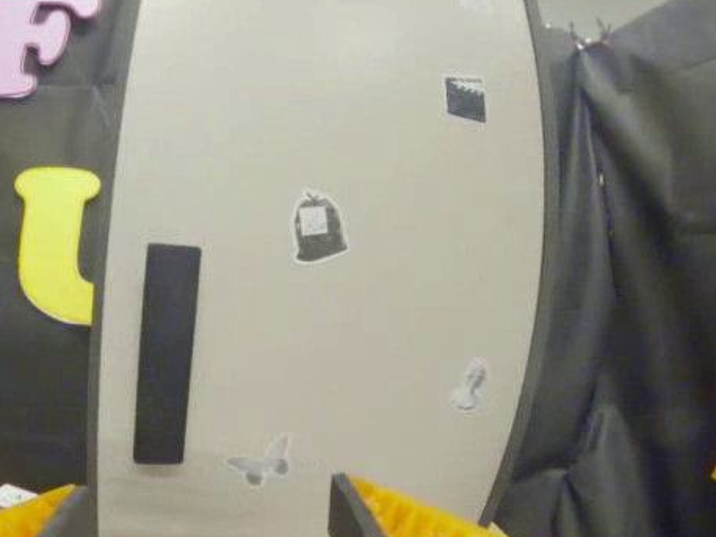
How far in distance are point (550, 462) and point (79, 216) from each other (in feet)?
4.013

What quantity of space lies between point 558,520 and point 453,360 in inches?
39.19

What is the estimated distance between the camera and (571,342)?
1.119 metres

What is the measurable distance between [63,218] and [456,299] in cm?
71.8

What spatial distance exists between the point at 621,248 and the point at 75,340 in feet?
3.941

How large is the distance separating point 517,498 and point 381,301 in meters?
1.015

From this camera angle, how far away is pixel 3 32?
2.436 feet

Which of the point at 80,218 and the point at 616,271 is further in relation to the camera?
the point at 616,271

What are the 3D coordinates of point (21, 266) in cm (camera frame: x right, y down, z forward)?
(-58.9, 0.1, 73.9)

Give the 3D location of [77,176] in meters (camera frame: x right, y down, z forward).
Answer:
(-0.499, -0.193, 0.785)

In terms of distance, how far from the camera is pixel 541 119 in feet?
1.455

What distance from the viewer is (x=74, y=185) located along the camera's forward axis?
782 mm

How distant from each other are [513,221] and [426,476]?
0.254 metres

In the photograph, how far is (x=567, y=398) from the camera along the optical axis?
43.30 inches

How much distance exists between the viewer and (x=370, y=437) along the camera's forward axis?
36.5 cm

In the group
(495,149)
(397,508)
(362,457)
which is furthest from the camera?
(495,149)

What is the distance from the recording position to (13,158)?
29.52 inches

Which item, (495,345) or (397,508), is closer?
(397,508)

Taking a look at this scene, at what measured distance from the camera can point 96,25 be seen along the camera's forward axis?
835 mm

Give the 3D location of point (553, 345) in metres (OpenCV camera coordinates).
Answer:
(0.475, 0.201, 1.117)

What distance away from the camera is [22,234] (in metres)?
0.743

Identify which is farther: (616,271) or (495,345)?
(616,271)

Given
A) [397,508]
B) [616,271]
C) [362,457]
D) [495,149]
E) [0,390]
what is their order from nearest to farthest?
[397,508], [362,457], [495,149], [0,390], [616,271]
